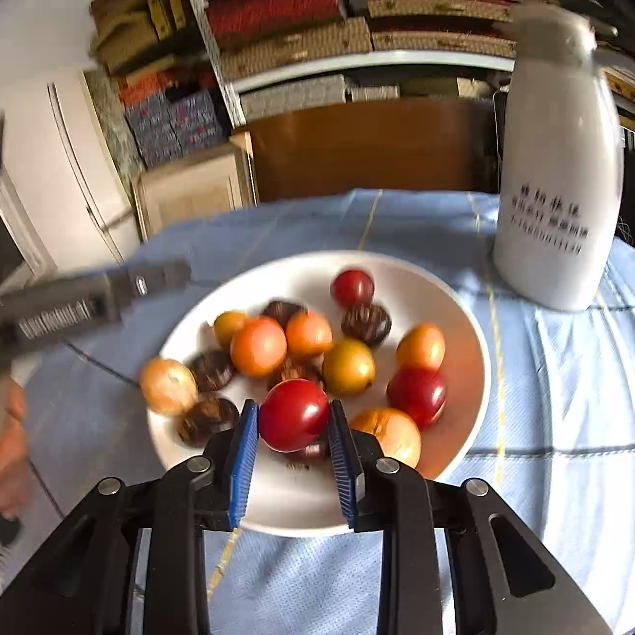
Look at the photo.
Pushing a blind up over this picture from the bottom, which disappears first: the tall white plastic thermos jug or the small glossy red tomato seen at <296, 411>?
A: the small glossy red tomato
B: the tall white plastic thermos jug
A
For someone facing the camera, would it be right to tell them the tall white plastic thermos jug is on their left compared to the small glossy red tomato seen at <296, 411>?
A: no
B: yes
B
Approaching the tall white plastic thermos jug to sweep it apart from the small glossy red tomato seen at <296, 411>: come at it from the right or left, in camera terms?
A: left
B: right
A
